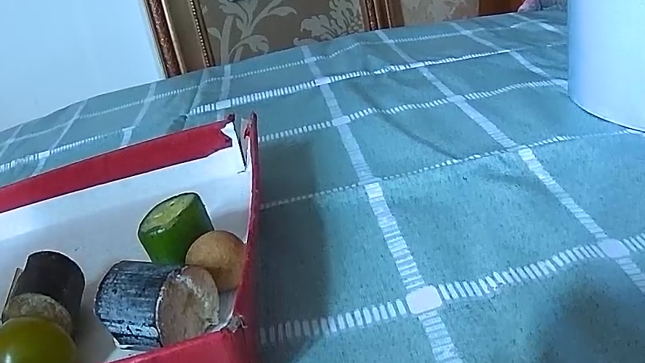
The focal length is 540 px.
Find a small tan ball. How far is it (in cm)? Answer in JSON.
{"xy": [216, 257], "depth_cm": 21.8}
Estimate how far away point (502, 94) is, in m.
0.38
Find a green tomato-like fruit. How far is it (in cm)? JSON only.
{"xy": [32, 348], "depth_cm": 18.5}
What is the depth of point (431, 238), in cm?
23.9
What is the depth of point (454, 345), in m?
0.18
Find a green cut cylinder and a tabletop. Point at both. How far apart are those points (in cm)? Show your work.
Green cut cylinder: at (169, 229), depth ≈ 22.6 cm
Tabletop: at (535, 220), depth ≈ 23.6 cm
Gap in the image plane ≈ 16.4 cm
Depth gap = 23.6 - 22.6 = 1.0 cm
Straight-line distance = √(gap in the image plane² + depth gap²) = √(16.4² + 1.0²) = 16.4 cm
